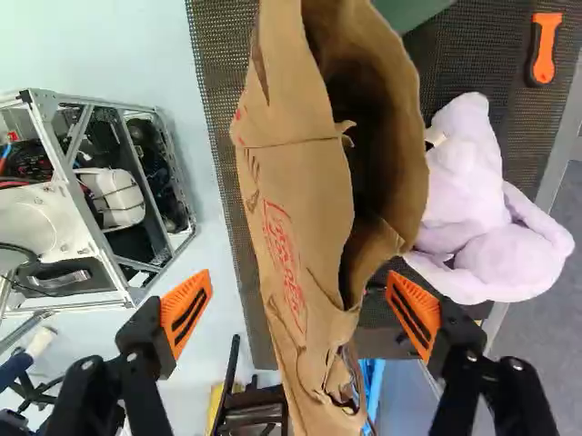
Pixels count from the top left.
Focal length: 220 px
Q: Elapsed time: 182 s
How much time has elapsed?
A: 182 s
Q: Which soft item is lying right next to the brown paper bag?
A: A pale purple plush toy
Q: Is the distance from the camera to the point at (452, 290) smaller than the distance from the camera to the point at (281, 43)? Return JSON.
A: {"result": false}
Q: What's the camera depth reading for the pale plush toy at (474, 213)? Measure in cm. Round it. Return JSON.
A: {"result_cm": 28}
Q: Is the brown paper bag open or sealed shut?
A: Open
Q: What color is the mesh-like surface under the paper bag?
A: Dark brown or black
